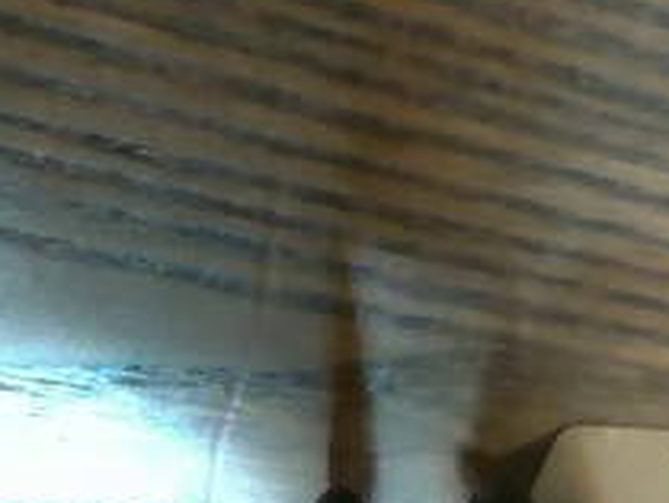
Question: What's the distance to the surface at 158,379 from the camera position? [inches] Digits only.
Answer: 3.5

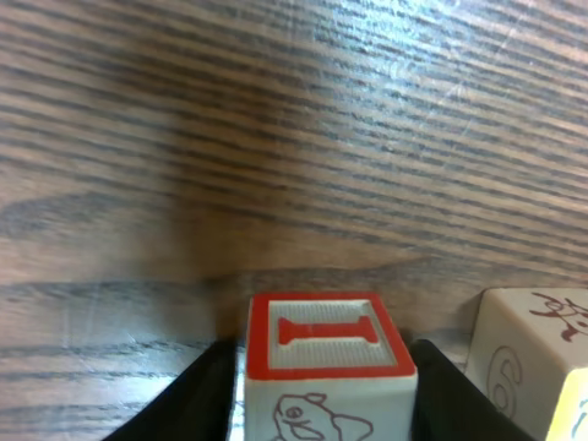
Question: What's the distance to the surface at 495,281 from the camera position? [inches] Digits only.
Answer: 3.7

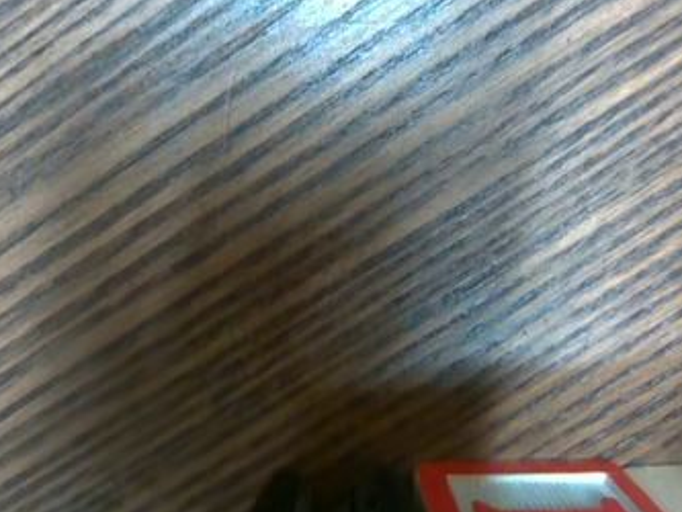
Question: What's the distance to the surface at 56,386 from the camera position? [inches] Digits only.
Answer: 3.6

